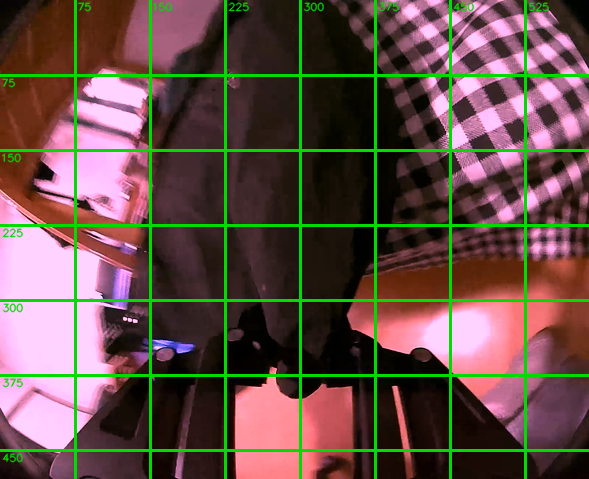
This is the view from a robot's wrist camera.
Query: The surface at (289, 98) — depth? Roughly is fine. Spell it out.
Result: Seventy-two millimetres.
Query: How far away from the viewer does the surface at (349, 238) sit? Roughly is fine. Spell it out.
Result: Eighty-one millimetres.
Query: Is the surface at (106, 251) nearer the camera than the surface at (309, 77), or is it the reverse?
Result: The surface at (309, 77).
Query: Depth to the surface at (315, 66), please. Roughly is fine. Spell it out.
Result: Sixty-eight millimetres.
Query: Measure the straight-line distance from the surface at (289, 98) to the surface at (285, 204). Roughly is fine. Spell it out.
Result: Forty millimetres.
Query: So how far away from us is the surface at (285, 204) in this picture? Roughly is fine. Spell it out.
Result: Seventy-eight millimetres.
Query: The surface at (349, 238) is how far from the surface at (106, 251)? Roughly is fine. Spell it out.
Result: One thousand one hundred thirty-four millimetres.
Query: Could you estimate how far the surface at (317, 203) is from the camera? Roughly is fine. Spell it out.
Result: Seventy-eight millimetres.
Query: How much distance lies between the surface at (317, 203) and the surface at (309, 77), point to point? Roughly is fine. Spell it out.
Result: Forty-eight millimetres.
